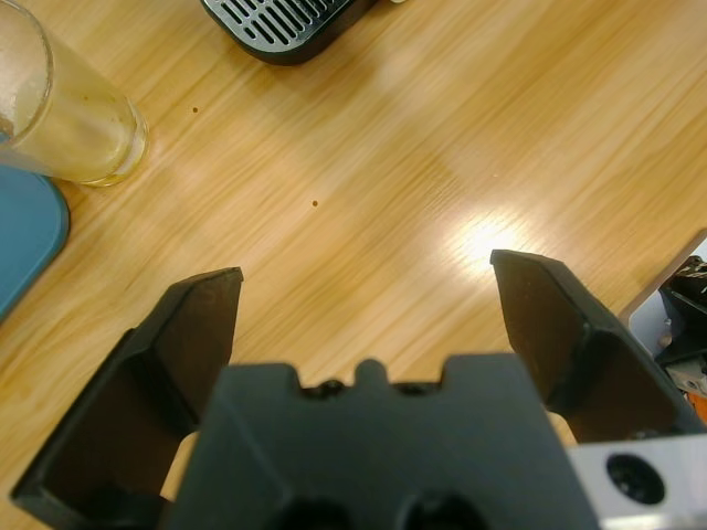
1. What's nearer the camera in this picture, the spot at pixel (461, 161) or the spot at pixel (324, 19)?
spot at pixel (324, 19)
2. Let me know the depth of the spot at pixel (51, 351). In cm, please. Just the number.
22.4
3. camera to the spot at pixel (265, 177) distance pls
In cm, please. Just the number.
22.3
